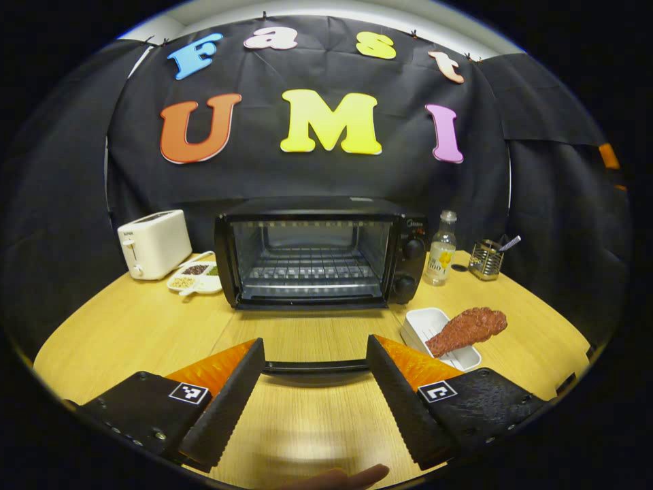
What's the depth of the spot at pixel (x=173, y=167) in this frame?
1) 54 centimeters 2) 89 centimeters
-> 1) 54 centimeters
Estimate, in the real 3D scene, the distance from the spot at pixel (x=140, y=250) to the spot at pixel (x=173, y=167).
1) 37 centimeters 2) 10 centimeters 3) 19 centimeters
-> 1) 37 centimeters
Tell me the distance from the camera to the spot at pixel (x=320, y=394).
1) 32 centimeters 2) 19 centimeters
-> 2) 19 centimeters
Please tell me the depth of the spot at pixel (x=132, y=239) as seen from the camera.
1) 145 centimeters 2) 34 centimeters 3) 71 centimeters 4) 297 centimeters
-> 2) 34 centimeters
dist the spot at pixel (x=132, y=239) to the spot at pixel (x=394, y=384)?
1) 55 centimeters 2) 92 centimeters 3) 155 centimeters 4) 260 centimeters
-> 1) 55 centimeters
Estimate how far from the lens the spot at pixel (x=394, y=384) is.
1) 8 centimeters 2) 2 centimeters 3) 4 centimeters
-> 1) 8 centimeters
